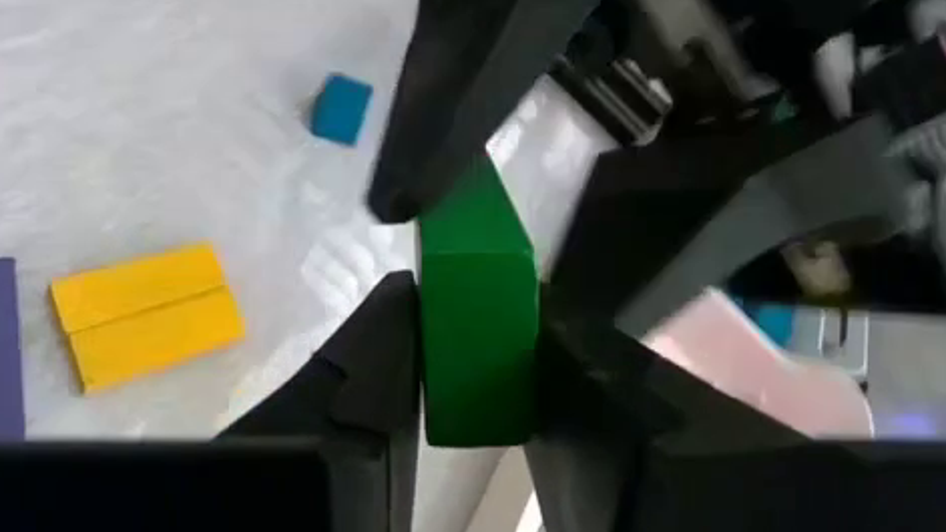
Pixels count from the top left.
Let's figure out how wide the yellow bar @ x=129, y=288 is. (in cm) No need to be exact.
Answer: 2 cm
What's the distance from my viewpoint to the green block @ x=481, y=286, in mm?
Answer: 79 mm
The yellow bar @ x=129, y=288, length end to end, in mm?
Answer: 73 mm
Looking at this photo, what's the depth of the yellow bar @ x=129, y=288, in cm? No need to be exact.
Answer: 29 cm
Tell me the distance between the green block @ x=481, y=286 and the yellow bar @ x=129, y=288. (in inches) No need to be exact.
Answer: 10 in
